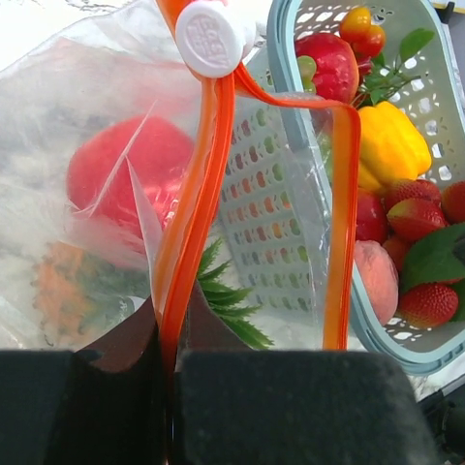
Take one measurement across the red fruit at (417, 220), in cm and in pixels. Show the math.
Actual size ≈ 3.3 cm
Edges: (407, 199), (425, 236)
Size in the image = √((425 − 407)² + (236 − 199)²) = 41 px
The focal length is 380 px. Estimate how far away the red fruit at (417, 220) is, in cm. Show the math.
Distance from the camera = focal length × actual size ÷ size in the image = 380 × 3.3 ÷ 41 = 30.6 cm
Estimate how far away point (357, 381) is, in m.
0.03
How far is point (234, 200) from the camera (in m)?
0.33
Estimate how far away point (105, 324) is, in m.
0.33
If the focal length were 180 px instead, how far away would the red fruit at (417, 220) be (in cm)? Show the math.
Distance from the camera = focal length × actual size ÷ size in the image = 180 × 3.3 ÷ 41 = 14.5 cm
